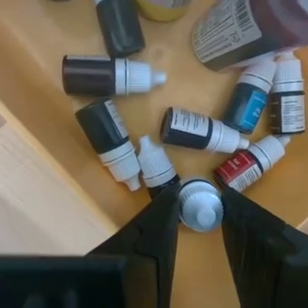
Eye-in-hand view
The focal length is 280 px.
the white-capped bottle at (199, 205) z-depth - 3.8 inches.
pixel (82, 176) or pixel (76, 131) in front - Pixel (82, 176).
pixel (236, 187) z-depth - 5.8 inches.
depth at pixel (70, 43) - 5.7 inches.
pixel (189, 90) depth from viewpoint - 6.1 inches.
